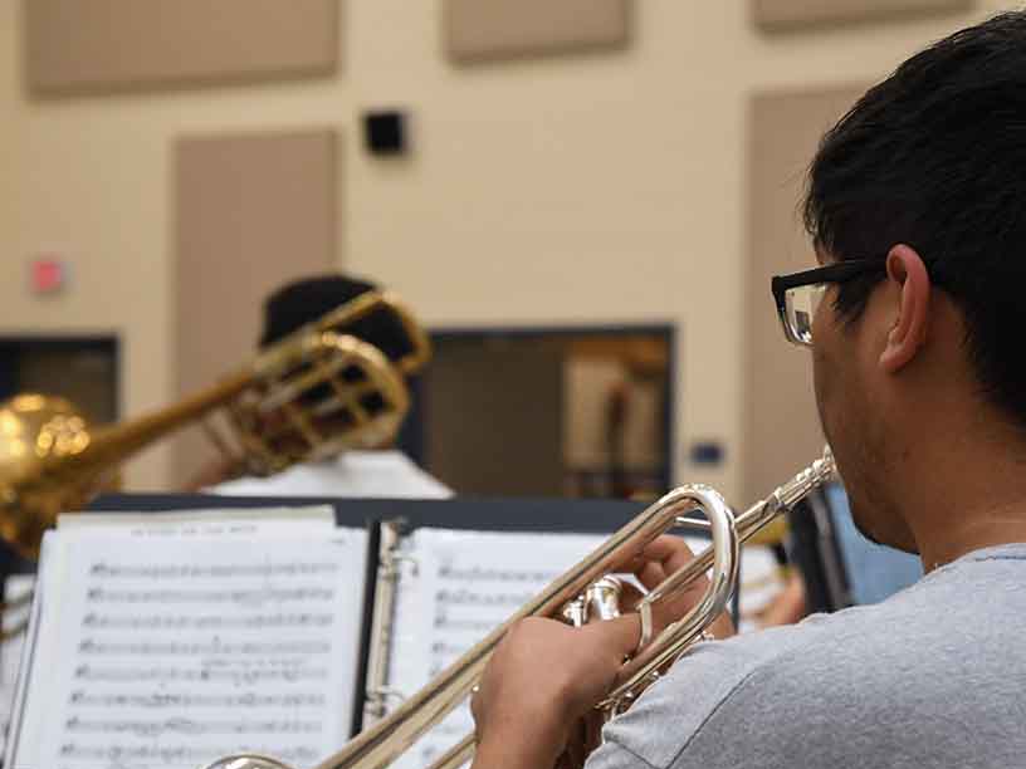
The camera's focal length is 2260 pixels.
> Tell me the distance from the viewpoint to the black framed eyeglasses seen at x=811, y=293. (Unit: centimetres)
108.6 cm
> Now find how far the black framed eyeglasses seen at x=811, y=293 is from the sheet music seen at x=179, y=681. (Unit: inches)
24.2 in
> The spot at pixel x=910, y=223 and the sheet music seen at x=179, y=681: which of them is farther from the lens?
the sheet music seen at x=179, y=681
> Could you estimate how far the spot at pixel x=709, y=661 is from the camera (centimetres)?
100.2 cm
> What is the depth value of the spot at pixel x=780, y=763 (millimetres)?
967 mm
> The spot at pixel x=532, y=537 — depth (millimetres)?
1544 mm
